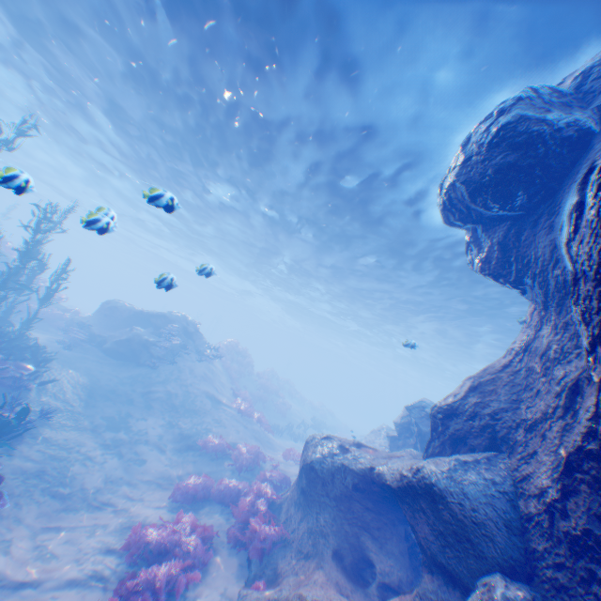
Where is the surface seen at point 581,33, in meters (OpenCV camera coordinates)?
(5.78, -5.49, 6.18)

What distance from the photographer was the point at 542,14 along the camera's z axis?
6.16 meters

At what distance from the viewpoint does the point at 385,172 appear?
39.4 ft

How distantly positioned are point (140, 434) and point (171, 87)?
14554 mm

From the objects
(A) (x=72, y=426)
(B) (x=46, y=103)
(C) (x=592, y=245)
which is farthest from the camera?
(B) (x=46, y=103)

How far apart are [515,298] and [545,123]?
14.5 m

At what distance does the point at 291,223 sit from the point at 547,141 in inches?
611

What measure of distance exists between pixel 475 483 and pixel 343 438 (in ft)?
16.1

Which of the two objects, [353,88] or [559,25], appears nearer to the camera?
[559,25]

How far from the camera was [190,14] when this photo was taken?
30.3 feet

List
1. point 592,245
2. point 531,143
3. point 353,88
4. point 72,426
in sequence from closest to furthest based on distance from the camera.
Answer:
point 592,245
point 531,143
point 353,88
point 72,426

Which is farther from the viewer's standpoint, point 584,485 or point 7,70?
point 7,70

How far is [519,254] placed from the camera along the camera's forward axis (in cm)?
609

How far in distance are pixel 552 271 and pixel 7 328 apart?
1985cm

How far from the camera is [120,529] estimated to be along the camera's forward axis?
827 cm

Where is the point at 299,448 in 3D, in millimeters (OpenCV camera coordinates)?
(-101, 10620, 21578)

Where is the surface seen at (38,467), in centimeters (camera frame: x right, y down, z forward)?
(-768, 488, 879)

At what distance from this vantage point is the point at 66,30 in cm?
1196

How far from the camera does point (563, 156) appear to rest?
517 cm

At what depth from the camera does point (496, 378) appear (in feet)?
21.6

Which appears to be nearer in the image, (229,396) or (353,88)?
(353,88)

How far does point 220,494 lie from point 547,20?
50.5 feet

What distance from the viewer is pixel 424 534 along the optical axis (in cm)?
556
